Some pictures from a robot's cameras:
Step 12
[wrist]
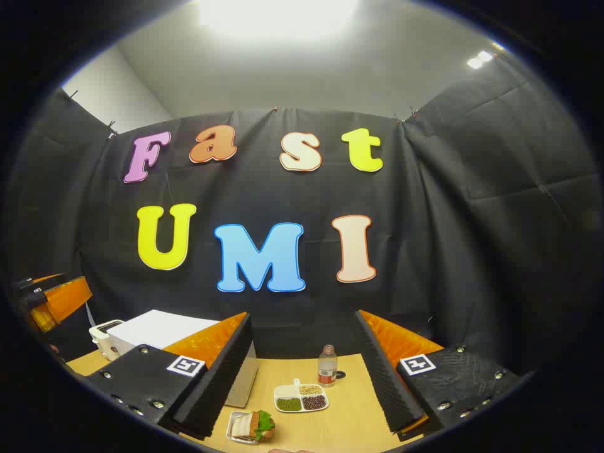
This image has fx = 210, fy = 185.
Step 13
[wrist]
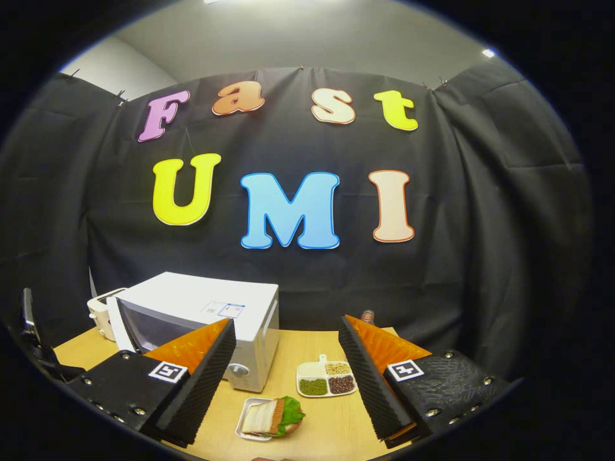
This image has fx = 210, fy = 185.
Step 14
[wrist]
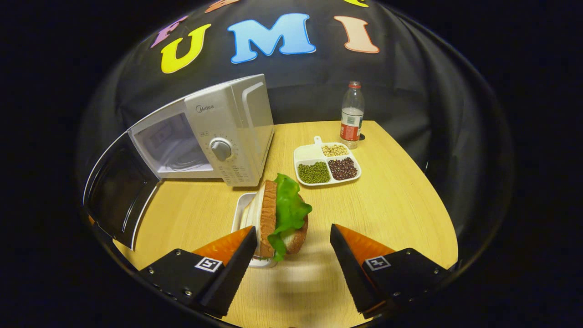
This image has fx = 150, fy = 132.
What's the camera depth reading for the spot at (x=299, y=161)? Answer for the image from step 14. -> ~35.4 cm
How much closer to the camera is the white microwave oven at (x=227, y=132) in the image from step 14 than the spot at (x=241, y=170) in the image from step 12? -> 59.4 cm
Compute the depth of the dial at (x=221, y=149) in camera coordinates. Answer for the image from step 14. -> ~22.1 cm
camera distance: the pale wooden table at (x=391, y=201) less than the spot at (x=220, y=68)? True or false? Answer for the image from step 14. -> True
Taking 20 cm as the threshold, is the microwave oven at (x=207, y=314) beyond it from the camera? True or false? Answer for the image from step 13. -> True
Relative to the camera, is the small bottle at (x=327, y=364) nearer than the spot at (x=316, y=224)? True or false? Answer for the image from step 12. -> True
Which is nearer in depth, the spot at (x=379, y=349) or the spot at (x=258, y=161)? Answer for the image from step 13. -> The spot at (x=379, y=349)
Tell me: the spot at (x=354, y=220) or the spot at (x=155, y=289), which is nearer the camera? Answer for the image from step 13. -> The spot at (x=155, y=289)
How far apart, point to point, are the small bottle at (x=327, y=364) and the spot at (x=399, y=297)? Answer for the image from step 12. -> ~45.2 cm
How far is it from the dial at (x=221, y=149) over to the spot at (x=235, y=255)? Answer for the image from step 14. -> ~19.1 cm
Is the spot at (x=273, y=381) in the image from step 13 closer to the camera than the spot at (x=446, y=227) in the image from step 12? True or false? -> True
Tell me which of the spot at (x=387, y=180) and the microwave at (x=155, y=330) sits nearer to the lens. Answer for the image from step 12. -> The microwave at (x=155, y=330)
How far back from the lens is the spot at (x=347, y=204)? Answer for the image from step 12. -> ~82.4 cm
